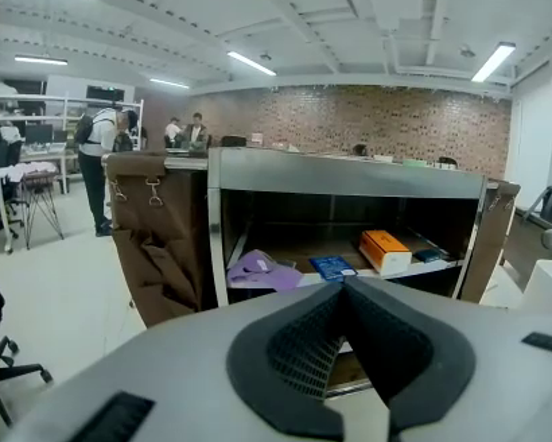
What's the z-distance of the spot at pixel <401, 317> from the camera?
Answer: About 0.06 metres.
What's the z-distance of the spot at pixel <517, 111> from the camera?
Answer: About 1.43 metres.
What's the z-distance of the spot at pixel <374, 85> from the camera?
Answer: About 2.89 metres.
What's the z-distance of the spot at pixel <484, 125> from the camera?
Answer: About 2.00 metres.
